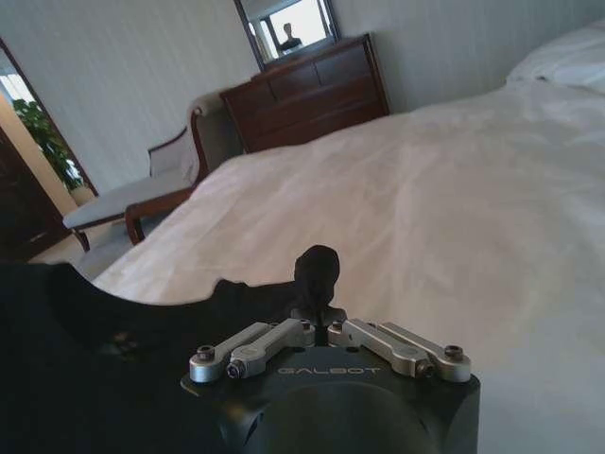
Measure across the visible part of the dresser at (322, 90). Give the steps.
Physical span ≈ 111.8 cm
Endpoints: (234, 121), (379, 72)
Apparent span = √((379 - 234)² + (121 - 72)²) = 153 px
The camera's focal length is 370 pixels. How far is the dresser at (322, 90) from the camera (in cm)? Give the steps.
Depth = focal length × physical span / apparent span = 370 × 111.8 / 153 = 270.4 cm
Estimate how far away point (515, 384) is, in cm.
26.6
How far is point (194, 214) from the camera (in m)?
0.936
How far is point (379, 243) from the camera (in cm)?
49.3
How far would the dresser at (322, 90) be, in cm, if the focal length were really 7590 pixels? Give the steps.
Depth = focal length × physical span / apparent span = 7590 × 111.8 / 153 = 5546.2 cm
